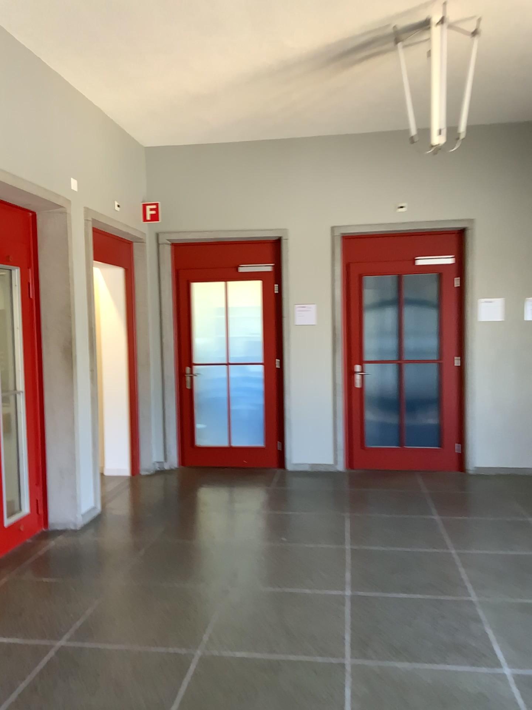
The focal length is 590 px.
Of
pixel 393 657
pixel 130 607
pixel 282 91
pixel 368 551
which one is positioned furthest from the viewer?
pixel 282 91

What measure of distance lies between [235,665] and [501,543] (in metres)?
2.15

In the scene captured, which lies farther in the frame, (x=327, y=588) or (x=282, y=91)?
(x=282, y=91)

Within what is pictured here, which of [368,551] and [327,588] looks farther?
[368,551]

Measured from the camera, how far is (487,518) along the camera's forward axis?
441 cm

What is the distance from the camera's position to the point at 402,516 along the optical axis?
448 centimetres

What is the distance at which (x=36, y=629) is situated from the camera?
2926 mm

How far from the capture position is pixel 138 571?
361 cm

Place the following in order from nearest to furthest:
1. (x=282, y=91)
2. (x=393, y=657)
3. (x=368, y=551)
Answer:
(x=393, y=657)
(x=368, y=551)
(x=282, y=91)

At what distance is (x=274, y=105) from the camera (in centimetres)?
499

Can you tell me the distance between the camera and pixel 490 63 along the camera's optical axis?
4.21m

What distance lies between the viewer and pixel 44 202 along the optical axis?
419 cm

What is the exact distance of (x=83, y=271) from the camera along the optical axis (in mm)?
4500

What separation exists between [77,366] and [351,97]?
10.0 ft

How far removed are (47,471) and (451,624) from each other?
2.97m

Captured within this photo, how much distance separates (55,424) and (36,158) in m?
1.89

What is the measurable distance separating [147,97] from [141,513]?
132 inches

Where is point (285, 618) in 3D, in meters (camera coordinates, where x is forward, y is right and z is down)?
(3.01, 0.10, 1.38)

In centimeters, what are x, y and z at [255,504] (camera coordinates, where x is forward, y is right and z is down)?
(484, -8, 129)

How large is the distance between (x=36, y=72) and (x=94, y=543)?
10.5ft

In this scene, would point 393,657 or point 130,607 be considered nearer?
point 393,657

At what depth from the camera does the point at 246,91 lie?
4.65 metres

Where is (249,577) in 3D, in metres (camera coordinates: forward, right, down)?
(3.50, -0.09, 1.36)
